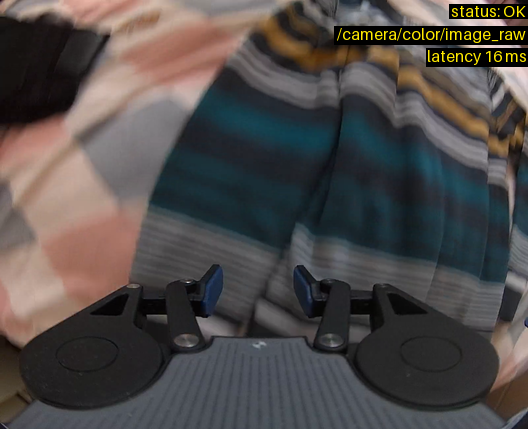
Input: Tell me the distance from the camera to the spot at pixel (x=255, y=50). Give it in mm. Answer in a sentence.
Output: The camera is 241 mm from the spot at pixel (x=255, y=50).
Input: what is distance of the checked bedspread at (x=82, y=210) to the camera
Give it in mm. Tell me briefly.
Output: Somewhere near 205 mm.
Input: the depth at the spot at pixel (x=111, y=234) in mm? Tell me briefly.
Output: Looks like 205 mm.
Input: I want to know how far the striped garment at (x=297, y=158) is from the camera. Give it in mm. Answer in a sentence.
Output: It's 227 mm away.
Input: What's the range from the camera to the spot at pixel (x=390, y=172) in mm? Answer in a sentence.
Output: The depth is 227 mm.
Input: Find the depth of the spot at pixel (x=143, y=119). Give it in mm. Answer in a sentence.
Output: The camera is 230 mm from the spot at pixel (x=143, y=119).
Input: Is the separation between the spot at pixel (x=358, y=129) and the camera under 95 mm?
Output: no
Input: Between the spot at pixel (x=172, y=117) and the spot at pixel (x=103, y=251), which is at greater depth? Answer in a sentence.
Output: It would be the spot at pixel (x=172, y=117).
